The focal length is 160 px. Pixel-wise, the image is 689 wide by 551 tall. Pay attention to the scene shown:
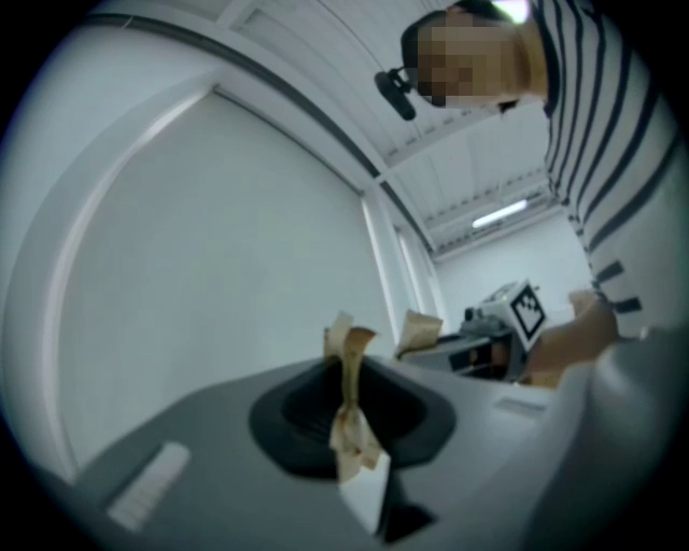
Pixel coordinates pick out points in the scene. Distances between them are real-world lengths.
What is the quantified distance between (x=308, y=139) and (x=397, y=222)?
1.588 m

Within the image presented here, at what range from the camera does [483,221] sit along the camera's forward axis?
7.803ft

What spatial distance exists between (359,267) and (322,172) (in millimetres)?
801

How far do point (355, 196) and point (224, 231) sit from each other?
4.428ft

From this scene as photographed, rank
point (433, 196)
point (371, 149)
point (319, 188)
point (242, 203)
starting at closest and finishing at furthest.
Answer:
1. point (242, 203)
2. point (319, 188)
3. point (371, 149)
4. point (433, 196)

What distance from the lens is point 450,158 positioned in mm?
1546

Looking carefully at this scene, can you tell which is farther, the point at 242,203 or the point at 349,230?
the point at 349,230

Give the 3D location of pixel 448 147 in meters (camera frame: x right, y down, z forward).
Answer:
(1.193, -1.492, 1.410)

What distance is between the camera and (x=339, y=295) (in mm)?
795

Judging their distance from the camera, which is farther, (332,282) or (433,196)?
(433,196)

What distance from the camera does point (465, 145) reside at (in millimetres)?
1356

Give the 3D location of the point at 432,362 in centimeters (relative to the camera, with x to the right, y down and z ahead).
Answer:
(9.1, 9.0, 14.7)

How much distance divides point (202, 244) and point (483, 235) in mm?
4503

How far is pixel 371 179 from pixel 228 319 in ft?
5.491

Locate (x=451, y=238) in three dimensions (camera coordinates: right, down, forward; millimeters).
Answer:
(2509, -896, 3408)

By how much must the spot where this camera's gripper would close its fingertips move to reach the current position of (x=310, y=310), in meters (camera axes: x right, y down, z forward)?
(-0.144, 0.081, 0.508)

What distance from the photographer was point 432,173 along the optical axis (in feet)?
5.813

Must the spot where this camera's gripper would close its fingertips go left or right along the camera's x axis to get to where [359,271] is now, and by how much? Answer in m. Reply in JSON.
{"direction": "right", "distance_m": 0.079}

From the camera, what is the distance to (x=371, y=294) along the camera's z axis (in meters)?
1.073

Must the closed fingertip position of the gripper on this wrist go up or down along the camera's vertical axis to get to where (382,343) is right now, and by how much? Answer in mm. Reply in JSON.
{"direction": "down", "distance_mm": 375}

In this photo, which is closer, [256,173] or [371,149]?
[256,173]

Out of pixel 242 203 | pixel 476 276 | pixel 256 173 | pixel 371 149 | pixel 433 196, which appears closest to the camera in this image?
pixel 242 203

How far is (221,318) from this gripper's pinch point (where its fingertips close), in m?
0.421

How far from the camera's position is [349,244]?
1.061m

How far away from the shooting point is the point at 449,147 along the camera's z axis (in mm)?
1408

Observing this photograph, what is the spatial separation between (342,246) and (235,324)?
73.6 centimetres

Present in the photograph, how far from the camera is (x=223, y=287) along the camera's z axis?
39.0cm
